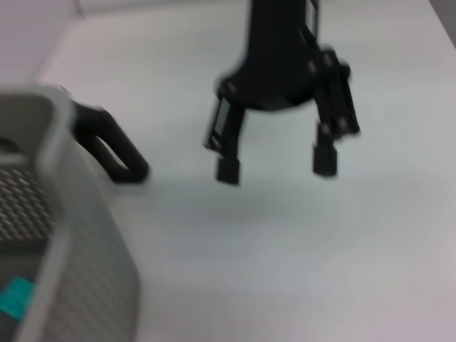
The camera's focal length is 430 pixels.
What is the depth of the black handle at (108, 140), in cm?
41.9
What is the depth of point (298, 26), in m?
0.247
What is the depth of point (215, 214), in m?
0.407
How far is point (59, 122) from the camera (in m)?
0.241
